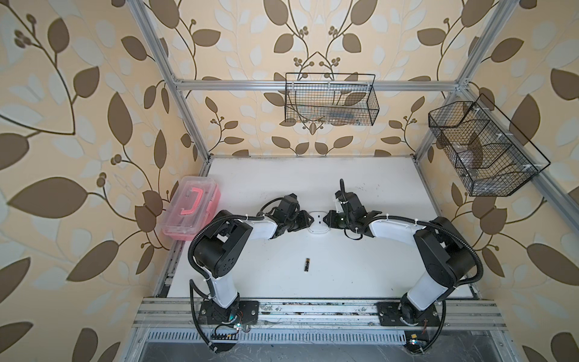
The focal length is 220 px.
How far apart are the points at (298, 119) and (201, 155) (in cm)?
57.8
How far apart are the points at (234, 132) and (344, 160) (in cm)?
60.5
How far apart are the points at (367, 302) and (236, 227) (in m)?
0.56
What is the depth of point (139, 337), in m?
0.71
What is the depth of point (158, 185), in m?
0.86
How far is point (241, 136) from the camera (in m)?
1.17
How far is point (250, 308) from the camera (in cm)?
75.7
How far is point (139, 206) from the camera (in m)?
0.76
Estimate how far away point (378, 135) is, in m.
1.15
